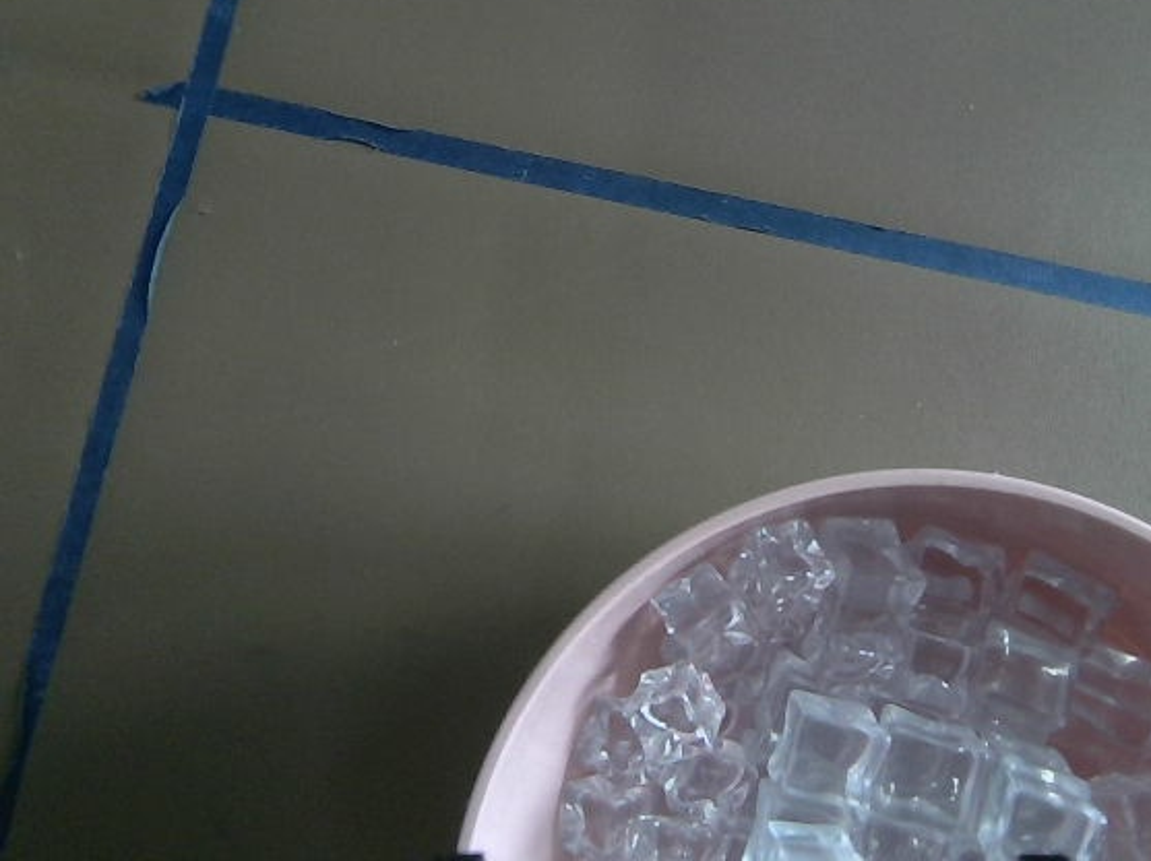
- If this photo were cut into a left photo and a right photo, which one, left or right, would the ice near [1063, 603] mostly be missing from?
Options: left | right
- left
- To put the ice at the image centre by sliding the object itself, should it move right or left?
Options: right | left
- left
